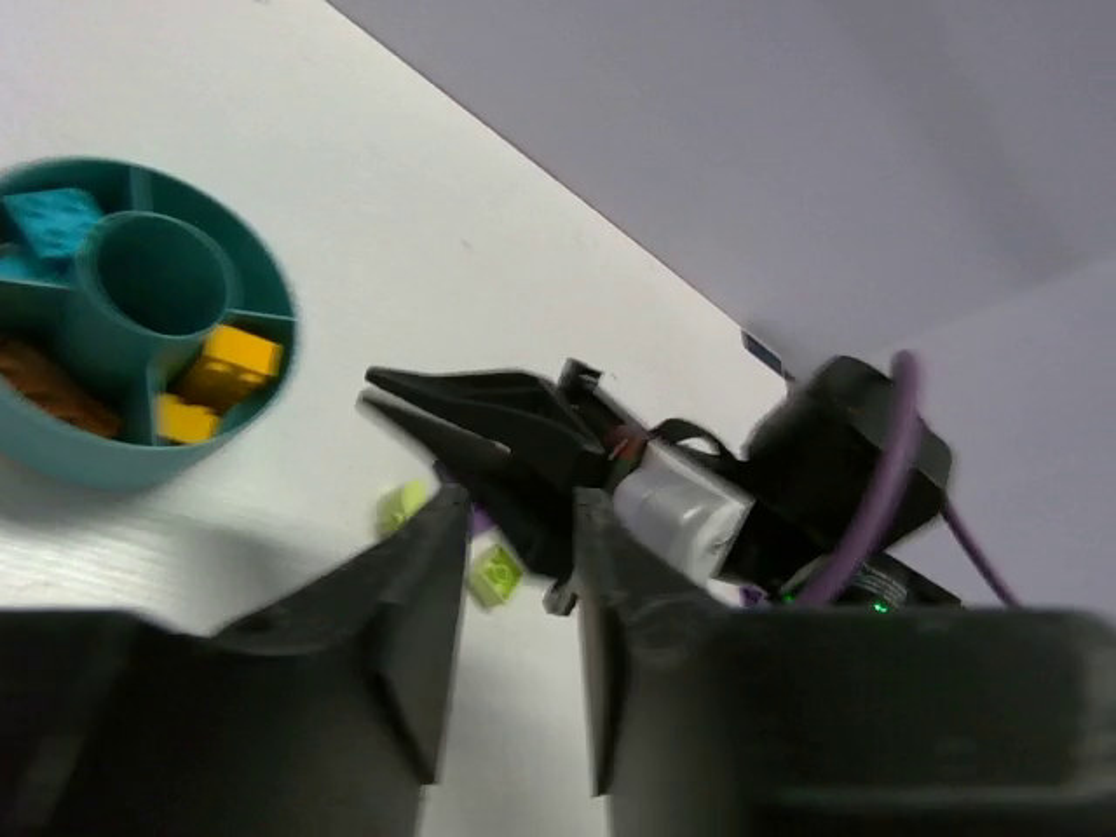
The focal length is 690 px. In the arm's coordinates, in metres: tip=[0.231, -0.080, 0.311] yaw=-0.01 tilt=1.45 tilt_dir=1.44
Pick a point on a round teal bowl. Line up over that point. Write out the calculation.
Round teal bowl: pixel (126, 262)
Where the gripper would land: (111, 669)
Gap right in the image ≈ -0.067 m, after correcting for the viewing angle (in raw pixels, the point is right of the landing spot)
Gap up in the image ≈ 0.167 m
Image right, in the arm's axes = (cos(yaw), sin(yaw)) = (cos(-0.01), sin(-0.01)) = (1.000, -0.010)
Image up, in the arm's axes = (-sin(yaw), cos(yaw)) = (0.010, 1.000)
Move = gap right × image right + gap up × image up = -0.067 × (1.000, -0.010) + 0.167 × (0.010, 1.000) = (-0.065, 0.168) m
New position = tip + move = (0.231, -0.080) + (-0.065, 0.168) = (0.166, 0.088) m
Length of the move = √((-0.065)² + 0.168²) = 0.180 m
Lined up before the move (within 0.02 m)? 0.180 ≥ 0.02, so no
